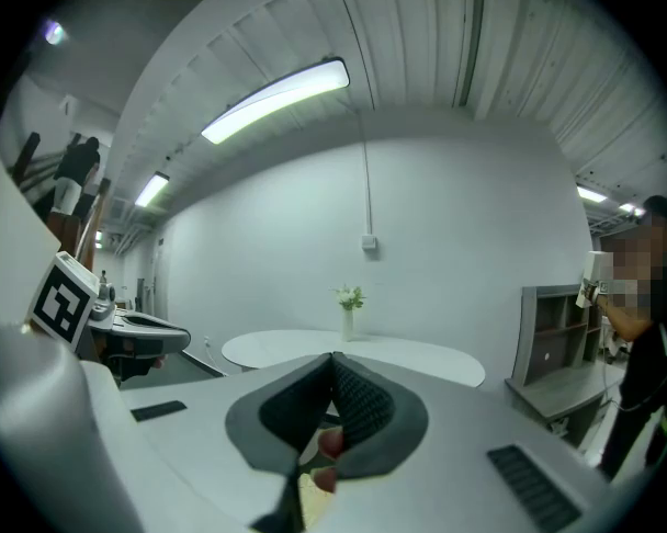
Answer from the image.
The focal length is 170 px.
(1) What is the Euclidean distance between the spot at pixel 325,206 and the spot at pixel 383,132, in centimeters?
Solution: Just about 71.2 cm.
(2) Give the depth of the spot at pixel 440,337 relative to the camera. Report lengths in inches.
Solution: It's 30.7 in away.
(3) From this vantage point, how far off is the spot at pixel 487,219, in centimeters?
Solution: About 73.1 cm.
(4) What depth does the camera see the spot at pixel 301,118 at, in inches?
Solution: 44.7 in, roughly.
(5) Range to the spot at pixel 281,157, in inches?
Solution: Approximately 49.6 in.
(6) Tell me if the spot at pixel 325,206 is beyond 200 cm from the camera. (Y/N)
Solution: N.
